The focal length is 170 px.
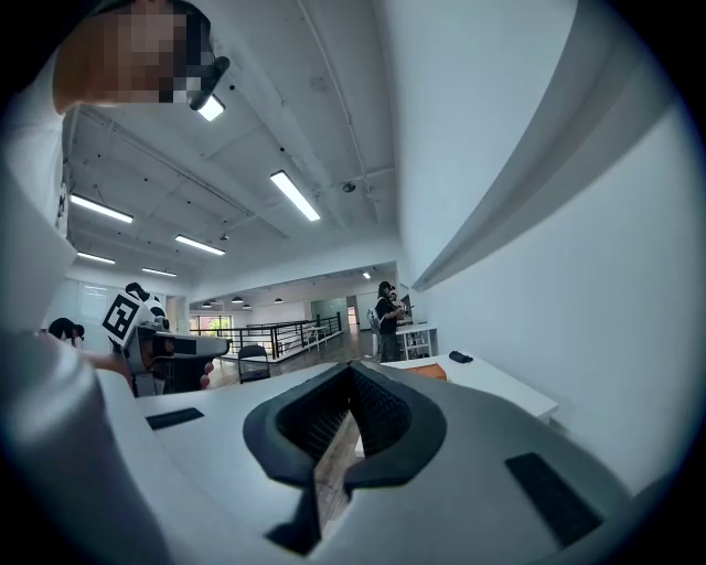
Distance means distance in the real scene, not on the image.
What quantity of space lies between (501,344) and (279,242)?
4.832 meters

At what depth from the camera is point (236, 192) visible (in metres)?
2.459

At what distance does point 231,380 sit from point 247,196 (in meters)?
3.575

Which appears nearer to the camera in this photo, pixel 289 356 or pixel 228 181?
pixel 228 181

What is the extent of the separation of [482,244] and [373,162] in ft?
6.512

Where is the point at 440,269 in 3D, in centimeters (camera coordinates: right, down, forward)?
(96.2, -11.7, 170.1)

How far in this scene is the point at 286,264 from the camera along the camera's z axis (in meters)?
4.190

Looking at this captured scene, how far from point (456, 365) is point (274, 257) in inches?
180.98

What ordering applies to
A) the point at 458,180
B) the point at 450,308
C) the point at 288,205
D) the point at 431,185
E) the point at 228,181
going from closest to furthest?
the point at 458,180
the point at 431,185
the point at 450,308
the point at 228,181
the point at 288,205

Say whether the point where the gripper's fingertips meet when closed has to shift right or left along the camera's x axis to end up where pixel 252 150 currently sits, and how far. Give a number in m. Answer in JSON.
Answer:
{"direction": "left", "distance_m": 1.403}

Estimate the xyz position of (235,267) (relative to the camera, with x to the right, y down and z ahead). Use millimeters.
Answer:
(-3649, -403, 4577)

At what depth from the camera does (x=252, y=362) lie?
393.1 cm

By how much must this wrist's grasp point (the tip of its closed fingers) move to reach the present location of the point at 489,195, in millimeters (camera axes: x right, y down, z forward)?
(535, -381, 392)

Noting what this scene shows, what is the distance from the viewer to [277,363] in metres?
3.824

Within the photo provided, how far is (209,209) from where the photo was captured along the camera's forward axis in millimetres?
2704

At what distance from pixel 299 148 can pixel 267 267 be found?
130.69 inches

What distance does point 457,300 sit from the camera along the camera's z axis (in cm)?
135.7

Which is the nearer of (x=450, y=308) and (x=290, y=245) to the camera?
(x=450, y=308)

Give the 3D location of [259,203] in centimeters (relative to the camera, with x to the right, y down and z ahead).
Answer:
(-186.2, -154.3, 292.6)

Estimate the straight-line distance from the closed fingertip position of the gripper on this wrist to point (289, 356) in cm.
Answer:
509.9

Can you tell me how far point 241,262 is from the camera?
4.553m

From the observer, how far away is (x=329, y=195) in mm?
2753

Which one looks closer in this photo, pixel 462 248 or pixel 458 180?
pixel 458 180

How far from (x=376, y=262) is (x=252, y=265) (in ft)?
11.680

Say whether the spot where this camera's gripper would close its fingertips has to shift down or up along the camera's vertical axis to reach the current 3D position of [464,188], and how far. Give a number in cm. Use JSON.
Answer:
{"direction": "up", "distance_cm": 47.6}

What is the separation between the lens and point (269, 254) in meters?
4.360

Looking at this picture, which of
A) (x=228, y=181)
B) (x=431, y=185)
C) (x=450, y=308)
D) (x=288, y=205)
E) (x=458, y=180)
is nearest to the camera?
(x=458, y=180)
